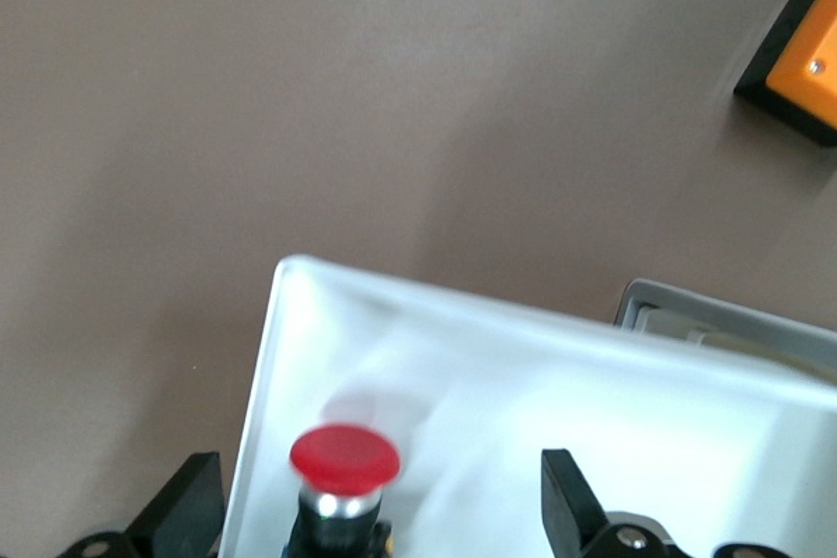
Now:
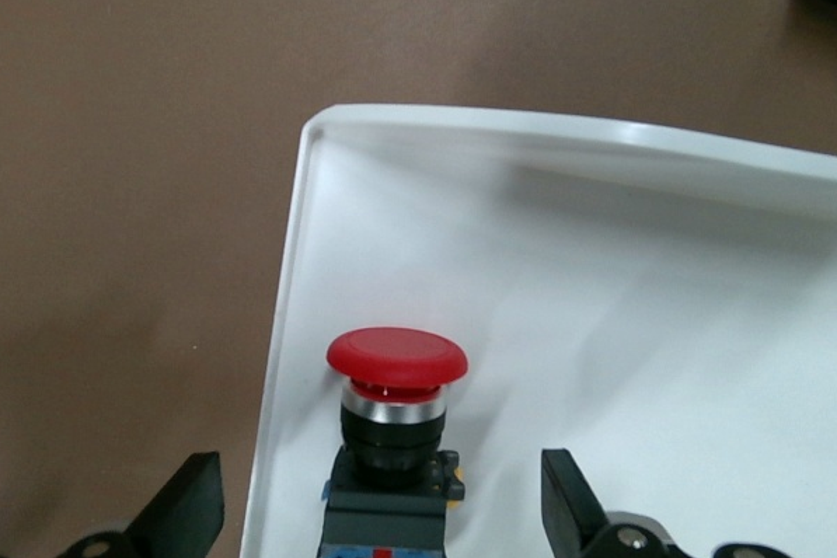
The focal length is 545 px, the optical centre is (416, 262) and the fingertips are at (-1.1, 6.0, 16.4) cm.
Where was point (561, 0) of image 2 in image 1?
[531, 92]
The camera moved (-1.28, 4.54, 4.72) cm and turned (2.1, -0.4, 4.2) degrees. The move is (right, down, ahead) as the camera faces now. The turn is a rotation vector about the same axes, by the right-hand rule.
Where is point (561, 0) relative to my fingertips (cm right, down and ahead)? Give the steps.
Match in image 1: (531, 92)
Lens distortion: small
Without the rotation = (531, 92) rotated by (-2.1, 0.4, -4.2) degrees = (522, 105)
Disparity in y = 105 − 0 = 105 px
Pixels from centre = 105 − 262 = -157 px
Depth = (focal length × move down − pixels from centre × move ahead) / disparity = (545 × 4.54 − (-157) × 4.72) / 105 = (2474.3 − (-741.04)) / 105 = 3215.34 / 105 = 30.6 cm
Right of the camera ≈ 8.2 cm
Down from the camera ≈ -14.9 cm
Offset = (right, down, depth) − fingertips = (8.2, -14.9, 30.6) − (-1.1, 6.0, 16.4) = (9.3, -20.9, 14.2) cm
Would closing now pinch that exact spot? no
